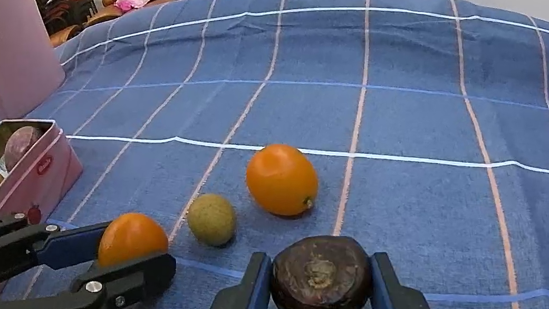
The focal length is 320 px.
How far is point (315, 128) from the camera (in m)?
0.229
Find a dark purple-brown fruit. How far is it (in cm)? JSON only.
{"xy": [321, 282], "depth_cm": 10.5}
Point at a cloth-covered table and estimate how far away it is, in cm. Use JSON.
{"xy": [419, 79], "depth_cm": 27.0}
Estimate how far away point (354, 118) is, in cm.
23.4
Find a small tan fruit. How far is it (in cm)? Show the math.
Location: (212, 220)
Endpoints: (211, 193), (211, 247)
Apparent span = 247 - 193 = 54 px
Real span ≈ 2.7 cm
Distance = focal length × real span / apparent span = 320 × 2.7 / 54 = 16.0 cm
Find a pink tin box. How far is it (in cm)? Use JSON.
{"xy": [45, 169], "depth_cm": 17.7}
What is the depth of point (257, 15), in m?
0.309
